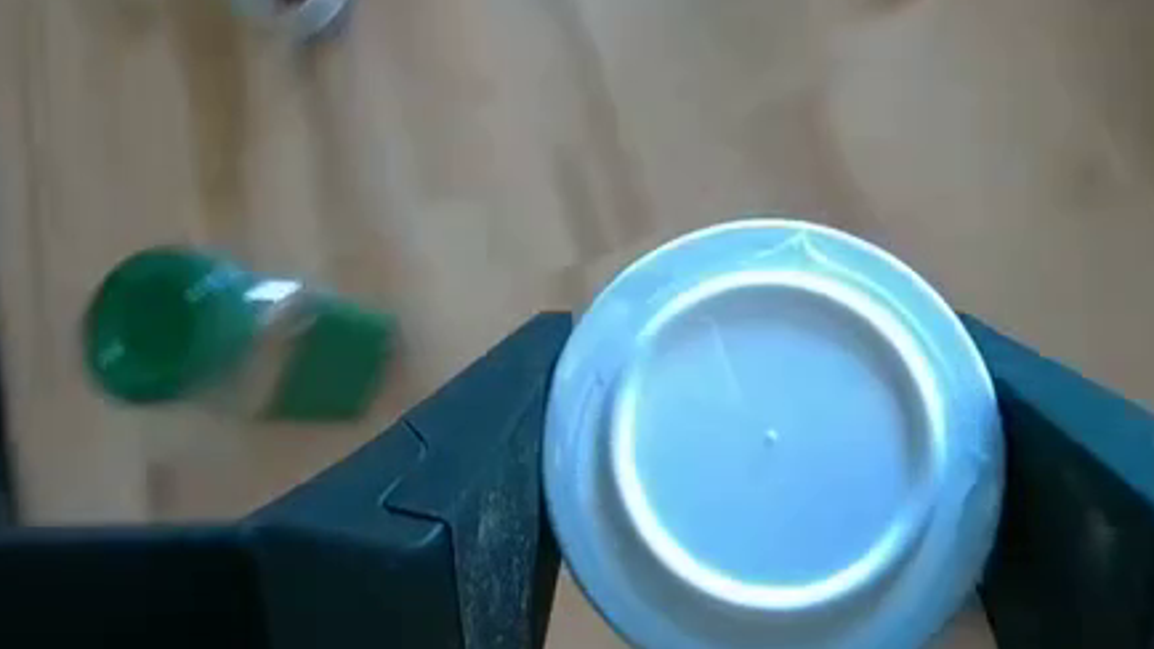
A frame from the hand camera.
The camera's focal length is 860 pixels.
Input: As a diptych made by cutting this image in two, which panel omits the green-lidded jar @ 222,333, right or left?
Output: Right
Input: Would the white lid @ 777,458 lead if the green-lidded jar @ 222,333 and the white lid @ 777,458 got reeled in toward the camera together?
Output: Yes
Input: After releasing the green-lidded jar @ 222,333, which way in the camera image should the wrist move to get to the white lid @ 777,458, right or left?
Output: Right
